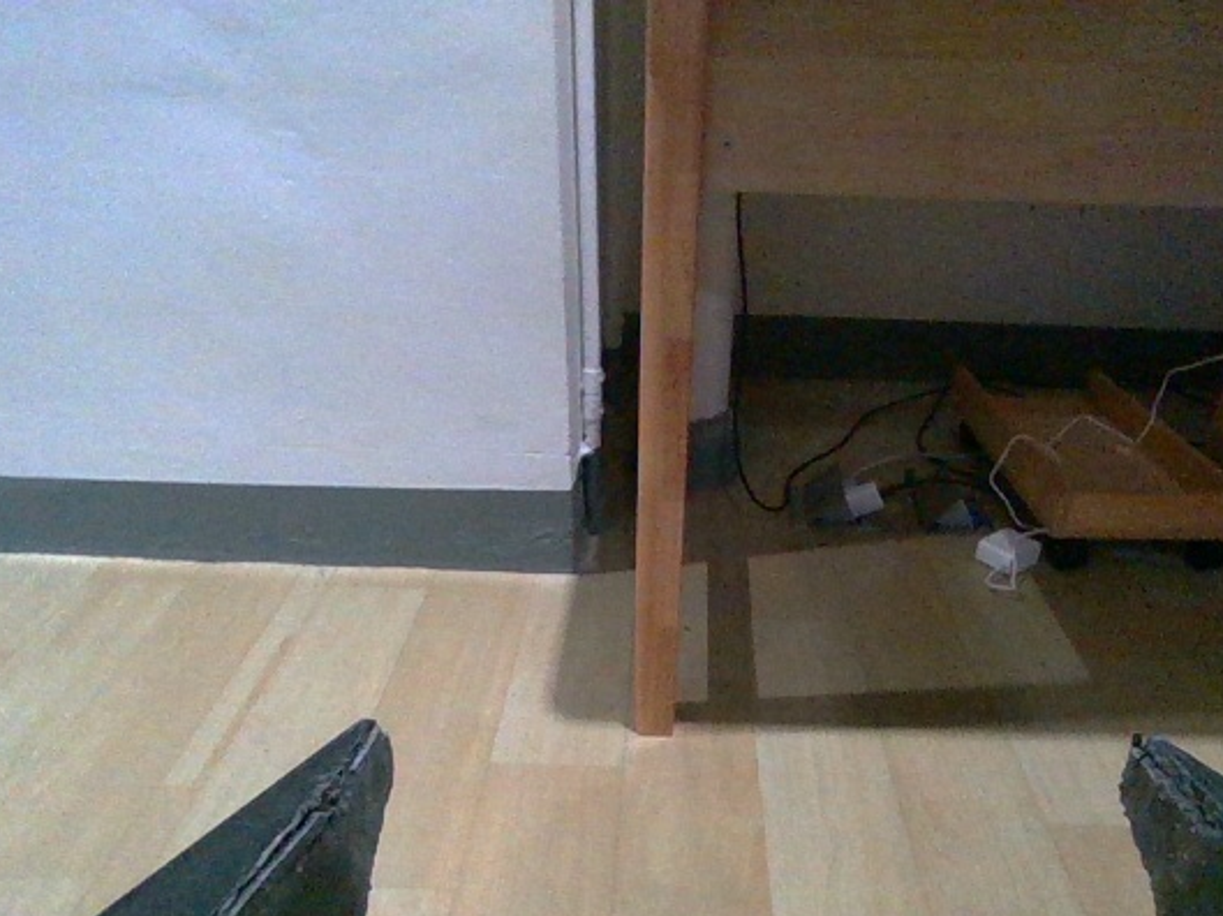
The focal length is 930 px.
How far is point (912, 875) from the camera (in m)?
0.742
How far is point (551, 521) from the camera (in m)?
1.043
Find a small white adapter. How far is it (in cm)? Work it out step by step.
Location: (1006, 549)
Edges: (983, 539), (1032, 564)
Apparent span = √((1032 − 983)² + (564 − 539)²) = 55 px
Physical span ≈ 6.7 cm
Depth = focal length × physical span ÷ apparent span = 930 × 6.7 ÷ 55 = 113.3 cm
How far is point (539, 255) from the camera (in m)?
0.886
